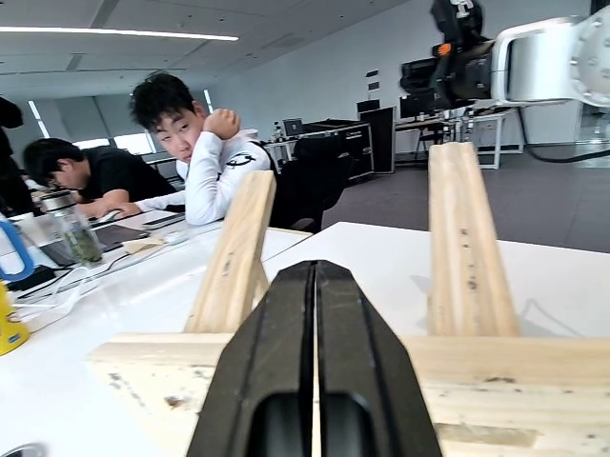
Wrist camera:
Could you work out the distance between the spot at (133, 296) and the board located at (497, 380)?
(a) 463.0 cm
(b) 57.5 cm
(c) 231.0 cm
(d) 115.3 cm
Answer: (b)
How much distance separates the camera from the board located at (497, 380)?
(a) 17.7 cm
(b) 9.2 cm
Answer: (b)
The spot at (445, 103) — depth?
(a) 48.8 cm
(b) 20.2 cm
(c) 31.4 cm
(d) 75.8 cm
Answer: (c)
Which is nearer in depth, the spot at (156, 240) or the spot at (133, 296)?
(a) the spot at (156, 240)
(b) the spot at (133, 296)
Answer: (b)
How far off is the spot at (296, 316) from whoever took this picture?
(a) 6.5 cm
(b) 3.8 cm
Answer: (a)
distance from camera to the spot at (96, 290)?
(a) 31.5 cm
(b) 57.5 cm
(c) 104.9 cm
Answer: (b)
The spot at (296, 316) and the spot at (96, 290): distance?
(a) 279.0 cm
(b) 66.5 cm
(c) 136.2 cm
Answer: (b)
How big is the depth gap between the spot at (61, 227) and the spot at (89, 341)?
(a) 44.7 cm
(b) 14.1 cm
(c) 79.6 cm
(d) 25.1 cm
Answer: (d)
